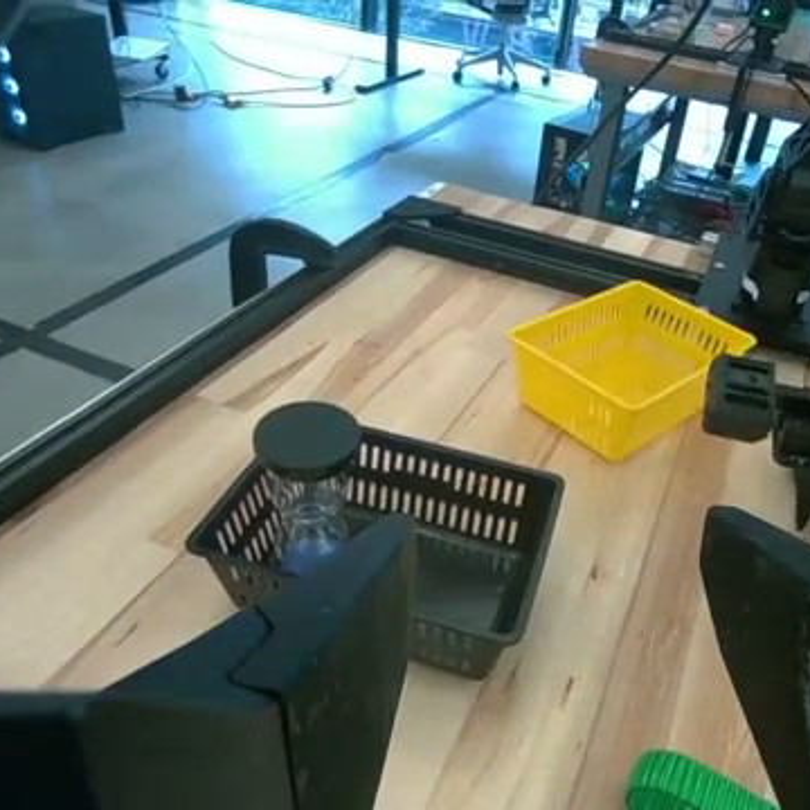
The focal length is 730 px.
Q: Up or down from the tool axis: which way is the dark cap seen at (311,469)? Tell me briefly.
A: Shift down.
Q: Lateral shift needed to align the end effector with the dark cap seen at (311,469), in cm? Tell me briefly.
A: 9.0 centimeters left, roughly.
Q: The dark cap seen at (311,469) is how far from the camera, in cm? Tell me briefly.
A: 30.2 centimeters, roughly.
